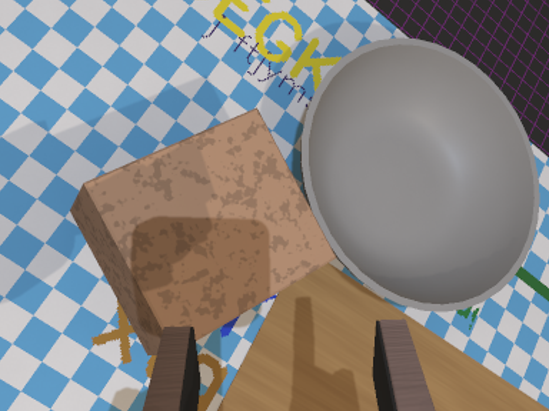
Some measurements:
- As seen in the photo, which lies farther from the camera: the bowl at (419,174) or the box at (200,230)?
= bowl
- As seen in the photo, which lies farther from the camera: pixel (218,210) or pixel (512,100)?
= pixel (512,100)
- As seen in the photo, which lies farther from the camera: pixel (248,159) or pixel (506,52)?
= pixel (506,52)
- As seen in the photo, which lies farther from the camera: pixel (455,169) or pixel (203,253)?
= pixel (455,169)
